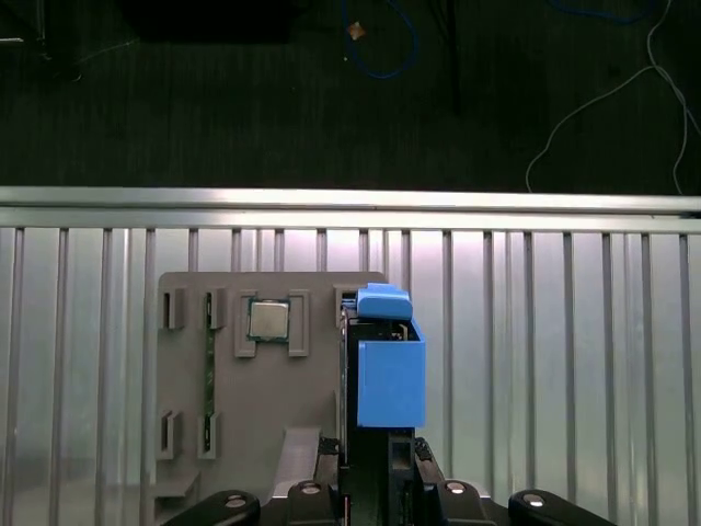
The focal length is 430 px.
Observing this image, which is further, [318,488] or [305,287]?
[305,287]

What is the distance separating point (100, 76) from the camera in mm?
1214

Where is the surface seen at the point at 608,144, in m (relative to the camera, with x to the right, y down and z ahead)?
(0.774, -0.371, 1.288)

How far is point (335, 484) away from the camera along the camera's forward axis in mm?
119

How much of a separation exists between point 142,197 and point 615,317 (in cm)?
46.2

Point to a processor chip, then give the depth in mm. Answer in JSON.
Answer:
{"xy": [268, 321], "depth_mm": 379}

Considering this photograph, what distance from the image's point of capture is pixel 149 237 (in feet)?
1.311

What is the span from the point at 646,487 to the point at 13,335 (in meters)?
0.604

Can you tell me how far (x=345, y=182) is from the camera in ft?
4.037

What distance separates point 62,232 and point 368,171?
0.929m

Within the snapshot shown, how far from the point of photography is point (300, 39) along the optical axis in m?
1.245

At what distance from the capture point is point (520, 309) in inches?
16.26

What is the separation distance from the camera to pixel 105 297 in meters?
0.392

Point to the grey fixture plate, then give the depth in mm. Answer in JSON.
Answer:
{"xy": [220, 439], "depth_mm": 381}

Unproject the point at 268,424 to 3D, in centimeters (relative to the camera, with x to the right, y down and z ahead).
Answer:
(-7.3, 14.0, 38.7)

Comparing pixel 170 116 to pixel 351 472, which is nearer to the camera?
pixel 351 472

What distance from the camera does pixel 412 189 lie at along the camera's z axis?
4.071 ft

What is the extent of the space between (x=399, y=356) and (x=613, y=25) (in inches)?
63.91

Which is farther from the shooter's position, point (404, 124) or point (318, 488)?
point (404, 124)
